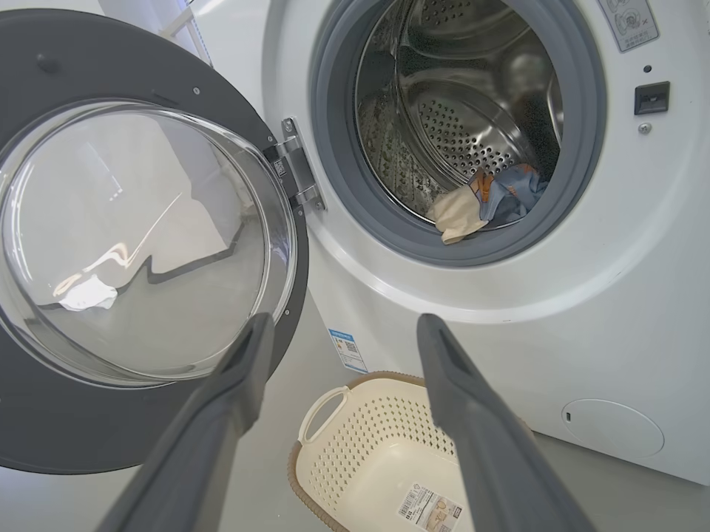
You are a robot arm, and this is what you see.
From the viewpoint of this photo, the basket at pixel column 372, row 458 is 0.560 m away.
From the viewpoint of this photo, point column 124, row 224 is 0.341 m away.
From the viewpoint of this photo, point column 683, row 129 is 0.258 m away.
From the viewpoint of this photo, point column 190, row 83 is 0.371 m away.
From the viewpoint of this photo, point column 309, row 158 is 0.494 m away.
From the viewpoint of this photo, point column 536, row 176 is 0.486 m away.
